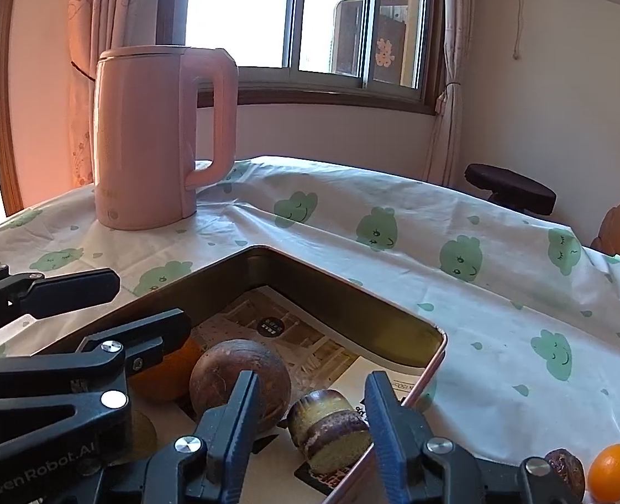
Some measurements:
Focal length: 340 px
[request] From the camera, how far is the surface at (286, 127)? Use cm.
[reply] 136 cm
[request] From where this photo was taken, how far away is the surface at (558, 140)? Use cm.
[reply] 175 cm
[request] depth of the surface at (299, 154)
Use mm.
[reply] 1463 mm
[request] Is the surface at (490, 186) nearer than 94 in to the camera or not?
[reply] yes
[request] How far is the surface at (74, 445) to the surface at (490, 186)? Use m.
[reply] 2.06 m
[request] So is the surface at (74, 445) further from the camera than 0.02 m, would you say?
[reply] yes
